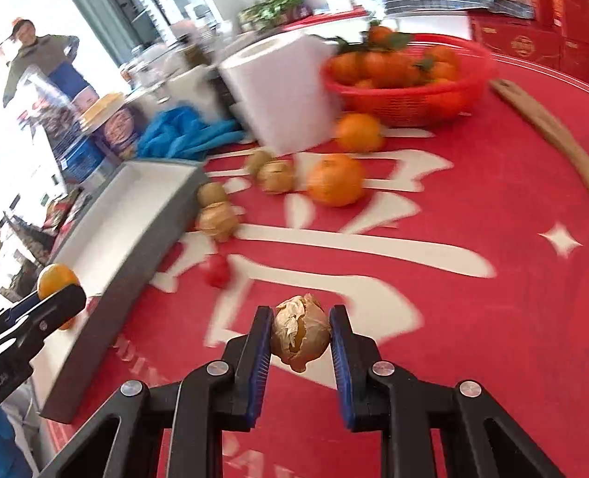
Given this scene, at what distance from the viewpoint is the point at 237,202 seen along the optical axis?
240mm

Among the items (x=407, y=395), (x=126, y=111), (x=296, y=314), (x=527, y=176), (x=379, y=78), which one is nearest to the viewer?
(x=407, y=395)

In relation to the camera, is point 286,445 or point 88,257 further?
point 88,257

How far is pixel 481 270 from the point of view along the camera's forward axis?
13.0 cm

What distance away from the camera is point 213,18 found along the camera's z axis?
1503 mm

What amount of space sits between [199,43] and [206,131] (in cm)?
10.8

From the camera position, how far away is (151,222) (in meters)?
0.21

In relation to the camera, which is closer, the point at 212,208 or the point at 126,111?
the point at 212,208

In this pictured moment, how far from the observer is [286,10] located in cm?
140.2

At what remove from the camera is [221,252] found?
211 mm

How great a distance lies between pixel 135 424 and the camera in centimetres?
5.0

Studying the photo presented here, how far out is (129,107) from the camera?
337 mm

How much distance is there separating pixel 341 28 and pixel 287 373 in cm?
167.5

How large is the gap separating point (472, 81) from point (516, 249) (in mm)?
122

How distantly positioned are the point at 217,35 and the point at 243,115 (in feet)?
0.46

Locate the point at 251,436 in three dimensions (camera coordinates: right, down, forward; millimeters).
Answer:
(-23, 102, 122)

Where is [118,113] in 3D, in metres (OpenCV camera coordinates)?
(-0.245, -0.173, 0.316)

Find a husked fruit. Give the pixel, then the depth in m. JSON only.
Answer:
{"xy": [299, 333], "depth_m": 0.097}
